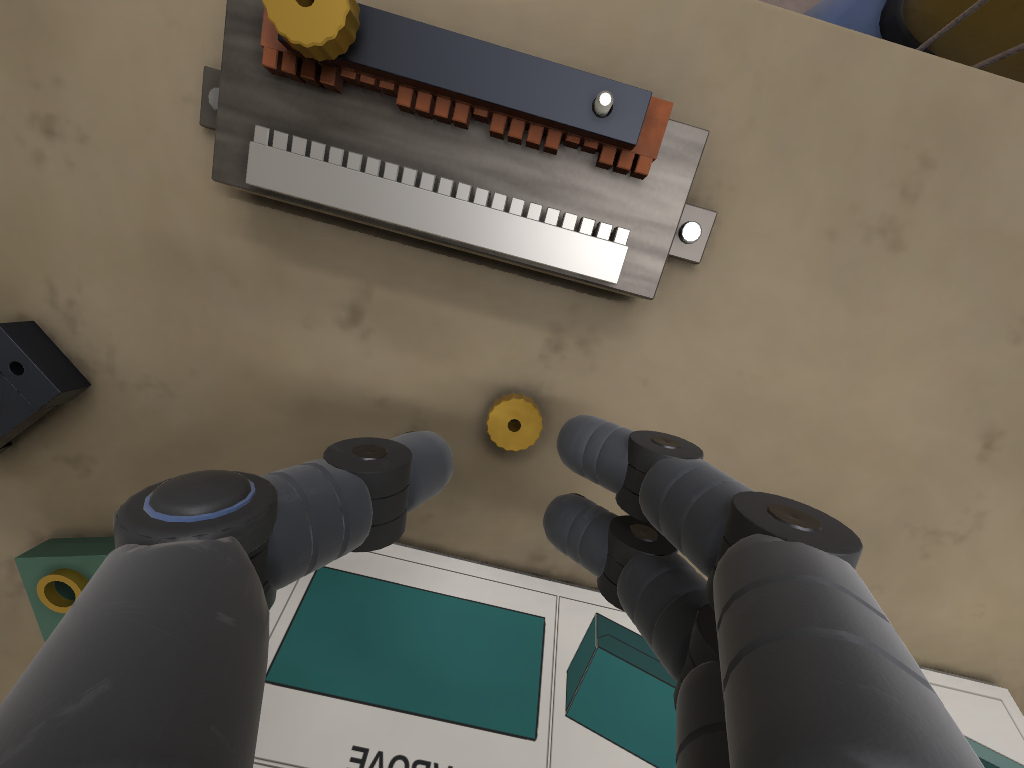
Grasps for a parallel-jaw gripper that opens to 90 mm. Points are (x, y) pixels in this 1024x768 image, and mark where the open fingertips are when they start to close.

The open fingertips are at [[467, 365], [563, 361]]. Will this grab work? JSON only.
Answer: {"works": false, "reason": "misses"}

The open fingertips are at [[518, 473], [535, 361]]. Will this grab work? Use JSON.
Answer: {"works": true}

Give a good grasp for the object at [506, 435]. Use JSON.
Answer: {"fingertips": [[467, 416], [560, 419]]}

